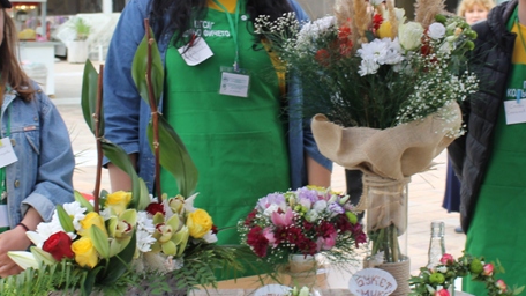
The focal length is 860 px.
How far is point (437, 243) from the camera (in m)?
1.83
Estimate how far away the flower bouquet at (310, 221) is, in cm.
177.7
